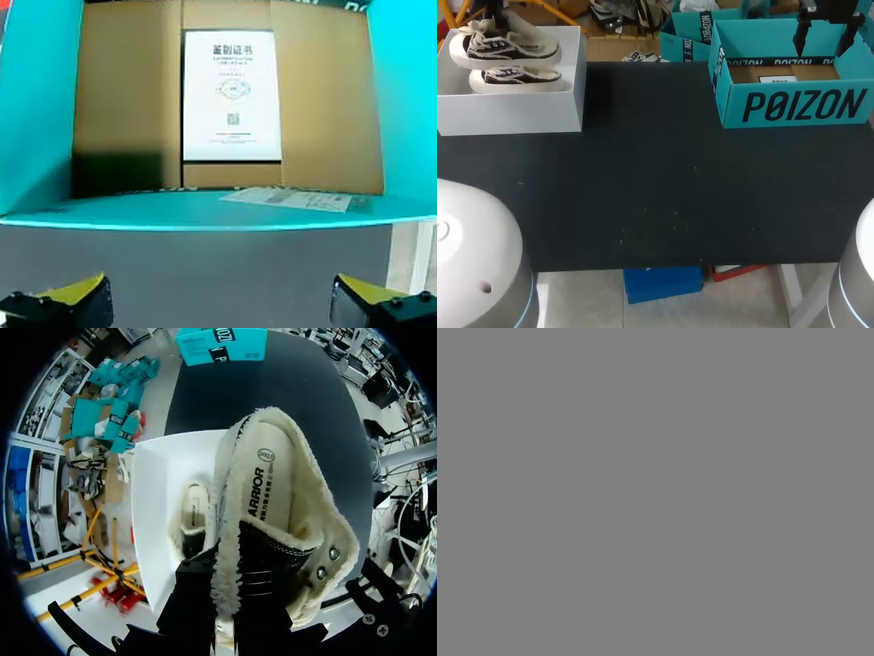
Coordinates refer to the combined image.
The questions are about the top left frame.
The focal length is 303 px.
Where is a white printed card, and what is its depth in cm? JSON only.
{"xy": [231, 93], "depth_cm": 34.8}
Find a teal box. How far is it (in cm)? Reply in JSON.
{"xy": [34, 49], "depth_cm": 24.0}
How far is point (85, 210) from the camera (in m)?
0.249
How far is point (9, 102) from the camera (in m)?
0.209
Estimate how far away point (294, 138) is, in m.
0.347
